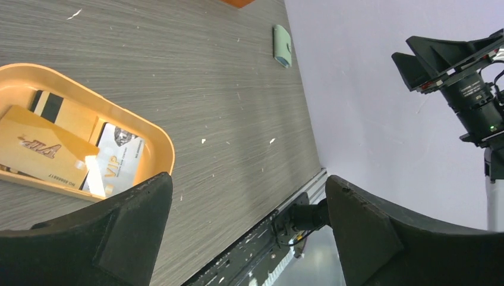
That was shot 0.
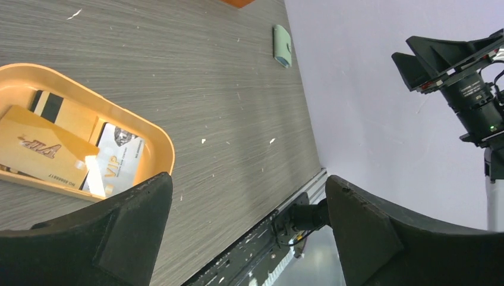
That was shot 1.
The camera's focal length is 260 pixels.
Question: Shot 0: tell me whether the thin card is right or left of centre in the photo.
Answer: left

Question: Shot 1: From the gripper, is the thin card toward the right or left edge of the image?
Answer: left

